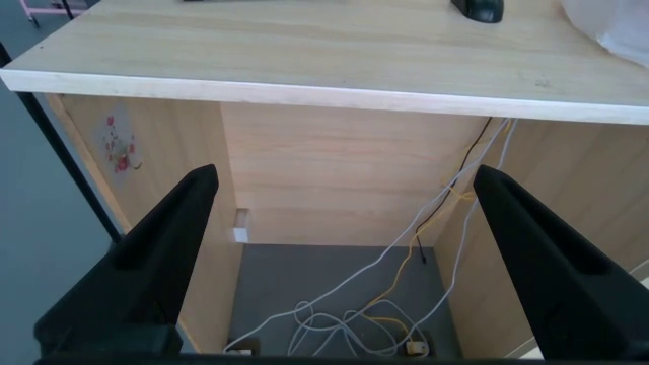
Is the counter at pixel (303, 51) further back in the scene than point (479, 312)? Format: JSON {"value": false}
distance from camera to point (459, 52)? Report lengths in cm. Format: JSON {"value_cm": 36.6}
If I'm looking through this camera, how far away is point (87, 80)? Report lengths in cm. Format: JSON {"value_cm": 28.5}
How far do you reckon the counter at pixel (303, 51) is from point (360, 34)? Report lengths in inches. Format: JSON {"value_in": 3.2}
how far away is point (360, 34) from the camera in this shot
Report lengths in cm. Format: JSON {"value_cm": 37.7}
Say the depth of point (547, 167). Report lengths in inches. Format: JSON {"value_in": 30.4}
